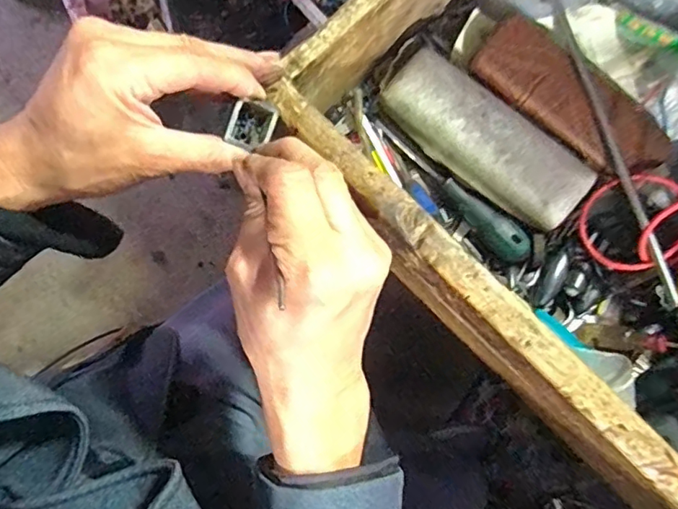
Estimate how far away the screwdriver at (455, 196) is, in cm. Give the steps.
Edges: (377, 126), (531, 258)
Actual span parallel to the image plane ~ 14.6 cm
Span in the image = sqrt((531 - 377)**2 + (258 - 126)**2) = 203 px
Focal length ~ 540 px
Depth = focal length * actual span / span in the image = 540 * 14.6 / 203 = 38.8 cm
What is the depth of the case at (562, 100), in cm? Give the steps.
Edges: (490, 31), (663, 164)
Actual span parallel to the image plane ~ 15.1 cm
Span in the image = sqrt((663 - 490)**2 + (164 - 31)**2) = 218 px
Depth = focal length * actual span / span in the image = 540 * 15.1 / 218 = 37.4 cm
